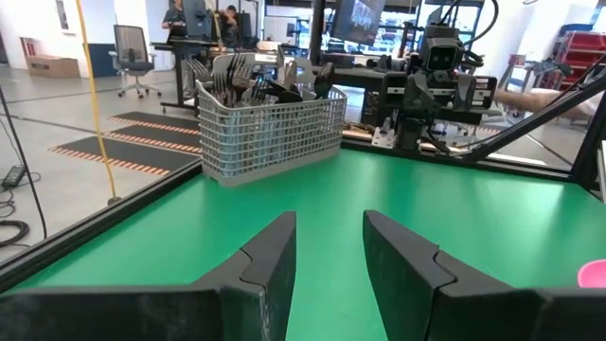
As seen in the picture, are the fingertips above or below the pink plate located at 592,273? Above.
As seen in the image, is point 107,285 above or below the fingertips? Below.
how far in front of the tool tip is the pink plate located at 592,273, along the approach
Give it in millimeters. 178 millimeters.
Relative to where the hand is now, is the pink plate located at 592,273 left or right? Right.
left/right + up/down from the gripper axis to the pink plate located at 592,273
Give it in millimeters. Right by 301 millimeters, down by 159 millimeters.
